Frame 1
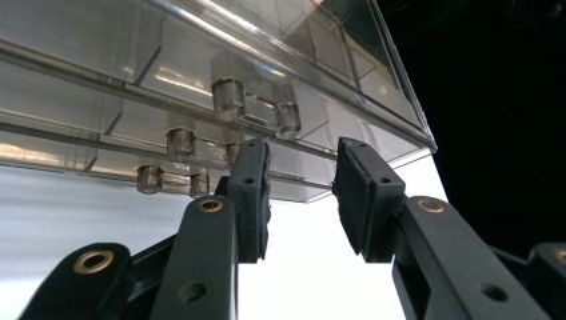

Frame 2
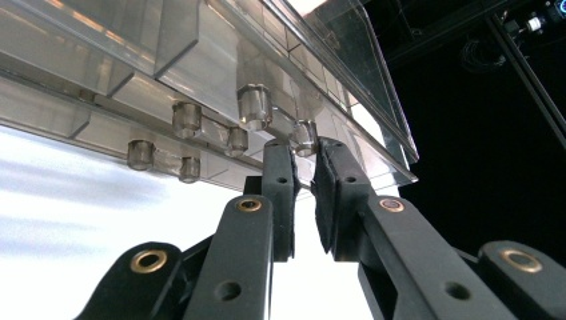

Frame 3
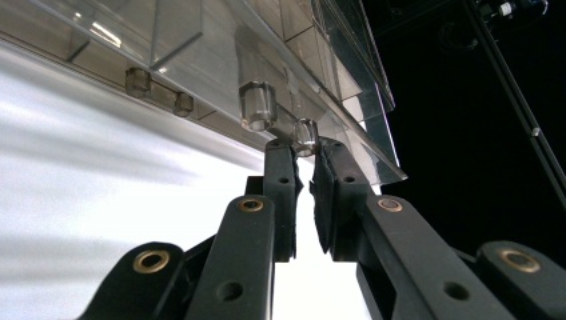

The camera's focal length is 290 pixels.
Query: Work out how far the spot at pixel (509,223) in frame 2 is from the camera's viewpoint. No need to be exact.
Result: around 98 centimeters
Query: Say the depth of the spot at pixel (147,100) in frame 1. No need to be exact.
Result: around 9 centimeters
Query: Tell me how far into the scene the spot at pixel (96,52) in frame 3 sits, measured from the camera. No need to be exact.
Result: around 12 centimeters
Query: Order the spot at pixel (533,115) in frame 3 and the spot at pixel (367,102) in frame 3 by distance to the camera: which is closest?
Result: the spot at pixel (367,102) in frame 3
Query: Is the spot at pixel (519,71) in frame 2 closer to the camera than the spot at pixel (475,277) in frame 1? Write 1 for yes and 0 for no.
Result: 0
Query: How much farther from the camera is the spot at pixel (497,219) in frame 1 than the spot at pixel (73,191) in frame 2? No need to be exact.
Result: 85 centimeters
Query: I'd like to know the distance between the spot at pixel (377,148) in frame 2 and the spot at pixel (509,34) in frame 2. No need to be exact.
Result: around 147 centimeters
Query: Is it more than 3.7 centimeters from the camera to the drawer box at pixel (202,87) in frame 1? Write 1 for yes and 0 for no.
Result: 1
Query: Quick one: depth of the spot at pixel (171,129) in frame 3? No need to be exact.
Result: around 16 centimeters
